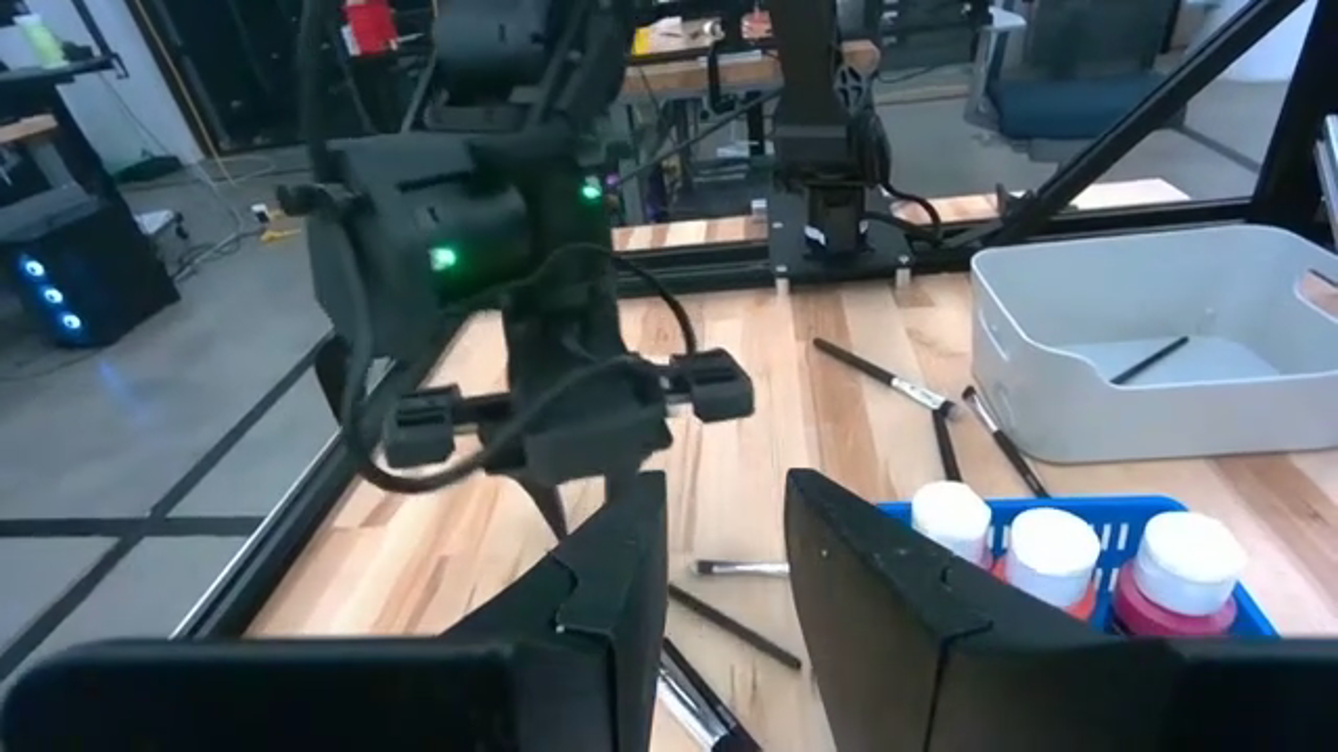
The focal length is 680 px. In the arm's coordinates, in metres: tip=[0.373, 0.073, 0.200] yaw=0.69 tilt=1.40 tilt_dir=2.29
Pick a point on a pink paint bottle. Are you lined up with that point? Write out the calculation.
Pink paint bottle: pixel (1178, 581)
Where the gripper would land if it went straight down: below the picture
Error right in the picture ≈ 0.135 m
Error up in the picture ≈ 0.070 m
Picture right, in the arm's axes = (cos(yaw), sin(yaw)) = (cos(0.69), sin(0.69)) = (0.771, 0.637)
Picture up, in the arm's axes = (-sin(yaw), cos(yaw)) = (-0.637, 0.771)
Move = error right * picture right + error up * picture up = 0.135 * (0.771, 0.637) + 0.070 * (-0.637, 0.771) = (0.059, 0.140) m
Target = tip + move = (0.373, 0.073) + (0.059, 0.140) = (0.432, 0.213) m
Length of the move = sqrt(0.059^2 + 0.140^2) = 0.152 m
Lined up (within 0.02 m)? 0.152 >= 0.02, so no
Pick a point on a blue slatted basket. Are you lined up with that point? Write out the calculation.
Blue slatted basket: pixel (1117, 514)
Where the gripper would land if it went straight down: below the picture
Error right in the picture ≈ 0.162 m
Error up in the picture ≈ 0.141 m
Picture right, in the arm's axes = (cos(yaw), sin(yaw)) = (cos(0.69), sin(0.69)) = (0.771, 0.637)
Picture up, in the arm's axes = (-sin(yaw), cos(yaw)) = (-0.637, 0.771)
Move = error right * picture right + error up * picture up = 0.162 * (0.771, 0.637) + 0.141 * (-0.637, 0.771) = (0.035, 0.212) m
Target = tip + move = (0.373, 0.073) + (0.035, 0.212) = (0.408, 0.285) m
Length of the move = sqrt(0.035^2 + 0.212^2) = 0.215 m
Lined up (within 0.02 m)? 0.215 >= 0.02, so no
